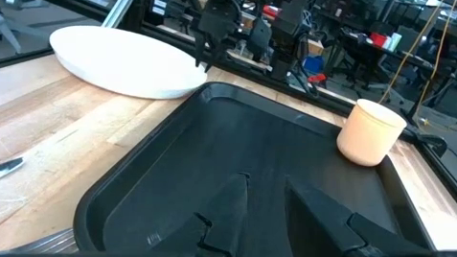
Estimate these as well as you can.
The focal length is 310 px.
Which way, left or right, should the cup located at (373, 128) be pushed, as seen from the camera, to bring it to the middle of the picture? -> left
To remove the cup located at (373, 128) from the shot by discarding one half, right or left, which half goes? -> right
